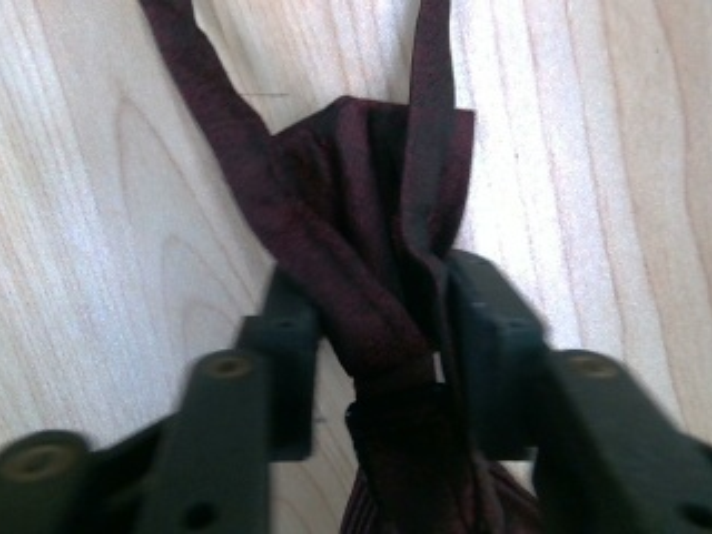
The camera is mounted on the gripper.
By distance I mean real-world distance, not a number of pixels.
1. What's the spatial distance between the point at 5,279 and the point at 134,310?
3.2cm
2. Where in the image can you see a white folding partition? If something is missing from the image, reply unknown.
unknown
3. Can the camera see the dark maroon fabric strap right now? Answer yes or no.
yes
